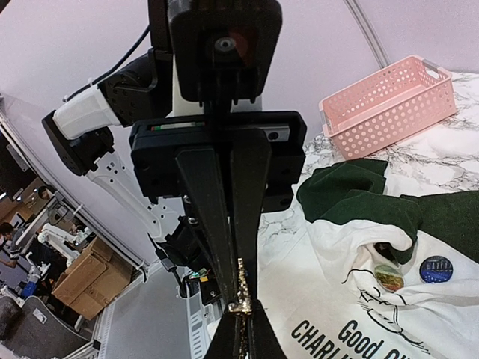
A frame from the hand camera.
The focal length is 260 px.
As seen in the photo, from the blue round badge at 436,268 the gripper is off to the left.
the location of the blue round badge at 436,268 relative to the smaller badge at 390,278, in camera left/right, up/down, forward/back: 0.056 m right, 0.011 m up and 0.022 m back
